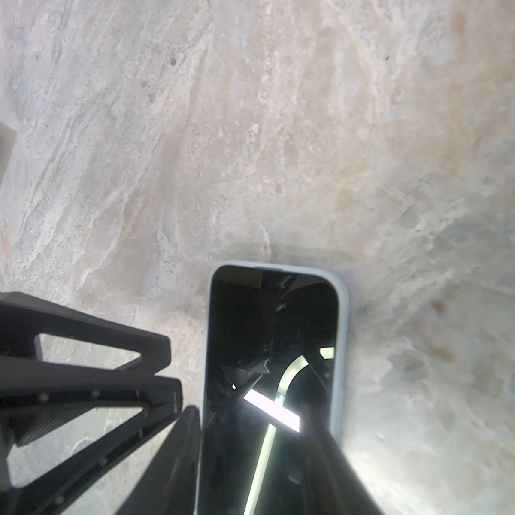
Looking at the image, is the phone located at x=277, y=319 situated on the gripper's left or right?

Right.

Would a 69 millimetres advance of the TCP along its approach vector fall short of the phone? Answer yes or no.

No.

